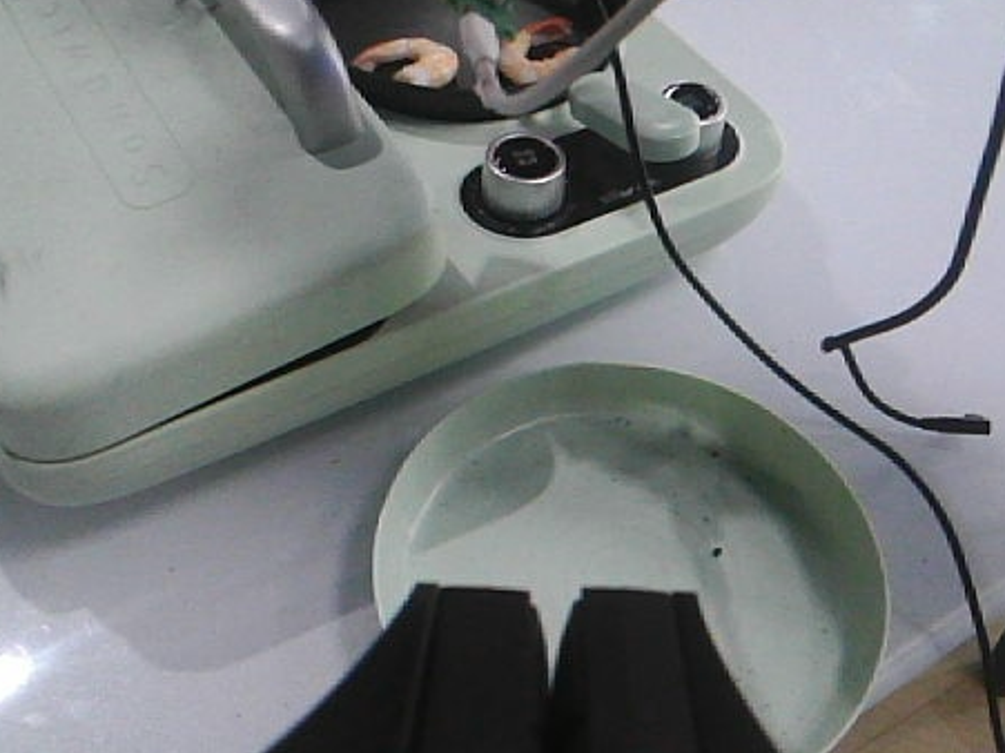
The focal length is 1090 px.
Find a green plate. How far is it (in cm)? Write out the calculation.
Location: (582, 477)
Edges: (414, 454), (886, 623)
Size in the image = √((886 − 414)² + (623 − 454)²) = 501 px
True size ≈ 18.3 cm
Depth = focal length × true size ÷ size in the image = 1090 × 18.3 ÷ 501 = 39.8 cm
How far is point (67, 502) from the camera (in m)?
0.369
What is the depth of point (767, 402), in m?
0.473
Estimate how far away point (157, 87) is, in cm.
39.6
